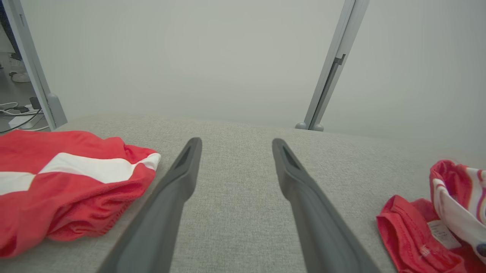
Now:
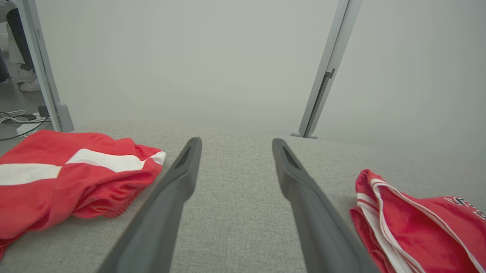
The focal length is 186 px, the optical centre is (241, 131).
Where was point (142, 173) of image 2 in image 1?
[129, 184]
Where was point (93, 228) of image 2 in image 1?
[76, 249]
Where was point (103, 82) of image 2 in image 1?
[94, 71]
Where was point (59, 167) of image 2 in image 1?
[32, 177]
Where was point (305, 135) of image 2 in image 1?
[310, 126]
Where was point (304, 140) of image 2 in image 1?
[313, 133]
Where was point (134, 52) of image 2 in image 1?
[126, 37]
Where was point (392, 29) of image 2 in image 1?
[409, 10]
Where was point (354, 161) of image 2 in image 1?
[371, 158]
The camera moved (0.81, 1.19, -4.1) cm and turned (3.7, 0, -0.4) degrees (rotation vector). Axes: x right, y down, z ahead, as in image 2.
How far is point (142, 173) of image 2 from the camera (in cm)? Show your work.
Same point in image 1: (129, 184)
Lens distortion: small
Without the rotation = (129, 184) rotated by (-3.7, 0, 0.4) degrees = (126, 196)
Parallax in y = 196 - 173 = 23 px
Pixels from centre = 196 - 131 = 65 px
Depth = (focal length * move down - pixels from centre * move ahead) / parallax = (186 * 1.19 - 65 * (-4.1)) / 23 = (221.34 - (-266.5)) / 23 = 487.84 / 23 = 21.2 cm
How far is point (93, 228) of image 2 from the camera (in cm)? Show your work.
Same point in image 1: (76, 249)
Lens distortion: too large to triangulate
Depth ~ 19.3 cm
